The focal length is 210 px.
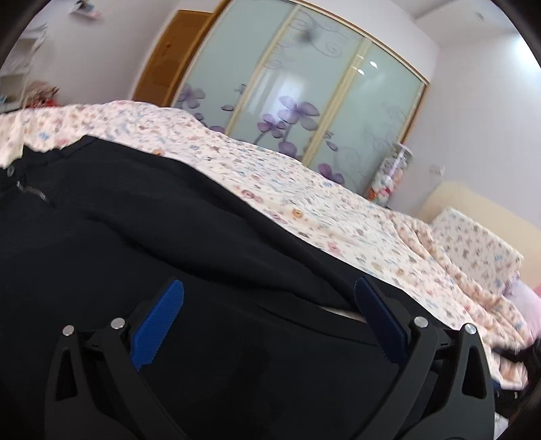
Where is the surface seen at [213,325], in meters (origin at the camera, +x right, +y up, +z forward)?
(-0.041, -0.075, 0.135)

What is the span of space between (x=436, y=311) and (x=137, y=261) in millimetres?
566

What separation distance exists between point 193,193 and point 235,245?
123 mm

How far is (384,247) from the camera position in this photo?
0.604m

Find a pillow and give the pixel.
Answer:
(473, 243)

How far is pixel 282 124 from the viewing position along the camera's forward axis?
6.210ft

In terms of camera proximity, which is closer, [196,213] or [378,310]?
[378,310]

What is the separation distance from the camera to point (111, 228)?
14.8 centimetres

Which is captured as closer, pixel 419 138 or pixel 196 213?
pixel 196 213

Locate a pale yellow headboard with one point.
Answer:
(499, 209)

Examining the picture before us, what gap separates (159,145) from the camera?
464 millimetres

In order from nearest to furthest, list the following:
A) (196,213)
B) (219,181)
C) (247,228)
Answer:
(196,213), (247,228), (219,181)

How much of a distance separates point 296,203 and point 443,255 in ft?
2.643

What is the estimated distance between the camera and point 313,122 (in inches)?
73.84

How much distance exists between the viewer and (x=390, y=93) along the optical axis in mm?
1689

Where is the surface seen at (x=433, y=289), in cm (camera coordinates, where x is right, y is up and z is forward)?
(47.5, -19.4, 44.2)

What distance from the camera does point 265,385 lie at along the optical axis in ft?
0.359

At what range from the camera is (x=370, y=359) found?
0.165 metres

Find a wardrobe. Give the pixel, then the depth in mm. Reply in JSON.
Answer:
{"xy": [304, 84], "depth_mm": 1721}

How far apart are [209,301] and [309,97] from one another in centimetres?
212.2

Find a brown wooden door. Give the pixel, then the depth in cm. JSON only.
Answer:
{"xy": [169, 58], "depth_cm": 188.4}

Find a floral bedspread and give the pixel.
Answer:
(304, 189)
